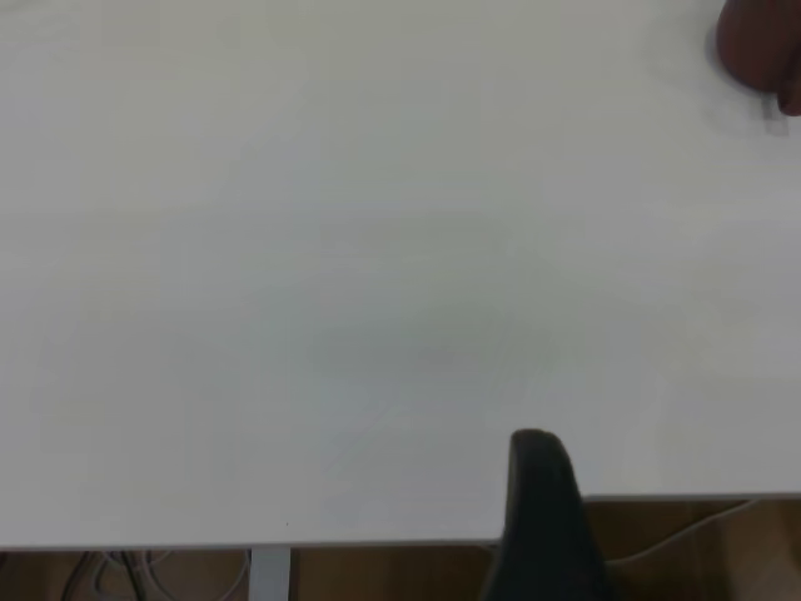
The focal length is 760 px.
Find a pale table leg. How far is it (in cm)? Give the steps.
Pixel: (269, 574)
Edges: (249, 573), (289, 573)
Apparent span = 289 - 249 = 40 px
True span: about 6.4 cm
Depth = focal length * true span / apparent span = 760 * 6.4 / 40 = 121.6 cm
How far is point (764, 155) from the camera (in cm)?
54.9
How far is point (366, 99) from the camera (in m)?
0.578
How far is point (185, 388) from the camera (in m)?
0.488
